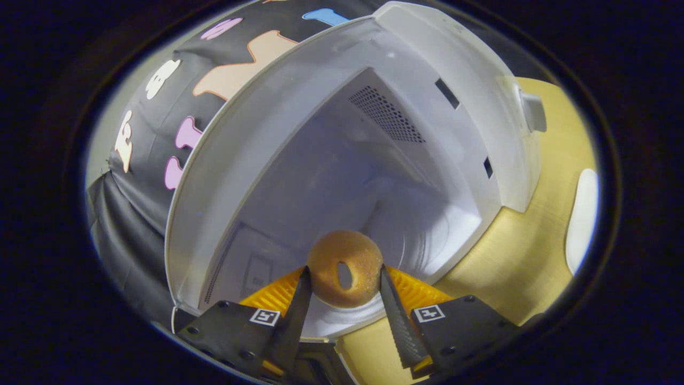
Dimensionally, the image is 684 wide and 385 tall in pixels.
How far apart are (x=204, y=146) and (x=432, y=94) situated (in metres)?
0.121

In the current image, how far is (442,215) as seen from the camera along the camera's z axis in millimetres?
178

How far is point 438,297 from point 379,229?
0.557 feet

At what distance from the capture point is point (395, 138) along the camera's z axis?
0.135 meters

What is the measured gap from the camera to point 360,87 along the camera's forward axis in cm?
9.2

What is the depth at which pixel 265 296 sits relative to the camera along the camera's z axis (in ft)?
0.263

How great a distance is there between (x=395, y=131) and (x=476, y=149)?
6.9 cm

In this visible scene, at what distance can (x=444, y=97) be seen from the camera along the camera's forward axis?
73mm

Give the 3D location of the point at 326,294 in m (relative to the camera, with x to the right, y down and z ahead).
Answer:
(-0.012, 0.086, 0.111)

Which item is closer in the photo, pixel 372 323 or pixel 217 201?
pixel 217 201

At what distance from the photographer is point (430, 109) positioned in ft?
0.252

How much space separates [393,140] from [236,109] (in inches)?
5.16

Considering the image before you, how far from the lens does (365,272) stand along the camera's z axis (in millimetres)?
117

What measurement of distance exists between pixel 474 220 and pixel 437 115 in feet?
0.433

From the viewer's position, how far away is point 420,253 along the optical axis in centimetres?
17.1

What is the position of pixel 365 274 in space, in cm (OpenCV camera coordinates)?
(1.8, 6.6, 11.6)

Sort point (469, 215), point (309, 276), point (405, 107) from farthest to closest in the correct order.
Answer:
1. point (469, 215)
2. point (309, 276)
3. point (405, 107)

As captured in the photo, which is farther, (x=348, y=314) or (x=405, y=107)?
(x=348, y=314)

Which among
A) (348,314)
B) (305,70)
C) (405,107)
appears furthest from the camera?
(348,314)

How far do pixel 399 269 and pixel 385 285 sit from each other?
83mm

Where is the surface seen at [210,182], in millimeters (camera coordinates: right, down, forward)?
(-60, -8, 61)

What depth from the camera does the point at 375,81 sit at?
7.4 cm

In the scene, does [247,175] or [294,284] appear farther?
[294,284]
